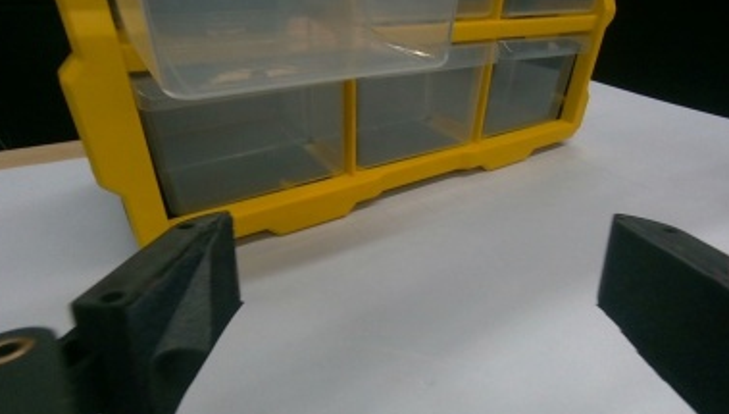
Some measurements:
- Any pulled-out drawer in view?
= Yes.
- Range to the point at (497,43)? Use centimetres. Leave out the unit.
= 30.4
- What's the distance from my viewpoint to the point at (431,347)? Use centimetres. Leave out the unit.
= 19.6
